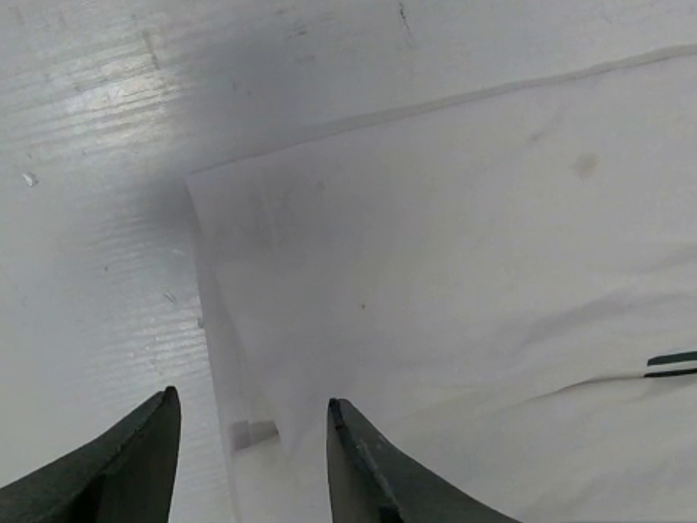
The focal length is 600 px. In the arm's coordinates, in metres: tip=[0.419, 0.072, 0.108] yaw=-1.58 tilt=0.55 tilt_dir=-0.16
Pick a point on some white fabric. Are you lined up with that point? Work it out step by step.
White fabric: pixel (474, 272)
Where the gripper would land: (242, 303)
Gap right in the picture ~ 0.093 m
Gap up in the picture ~ 0.012 m
Picture right, in the arm's axes = (cos(yaw), sin(yaw)) = (cos(-1.58), sin(-1.58)) = (-0.009, -1.000)
Picture up, in the arm's axes = (-sin(yaw), cos(yaw)) = (1.000, -0.009)
Move = gap right * picture right + gap up * picture up = 0.093 * (-0.009, -1.000) + 0.012 * (1.000, -0.009) = (0.011, -0.093) m
Target = tip + move = (0.419, 0.072) + (0.011, -0.093) = (0.430, -0.021) m
Length of the move = sqrt(0.011**2 + (-0.093)**2) = 0.094 m
Lined up (within 0.02 m)? 0.094 >= 0.02, so no
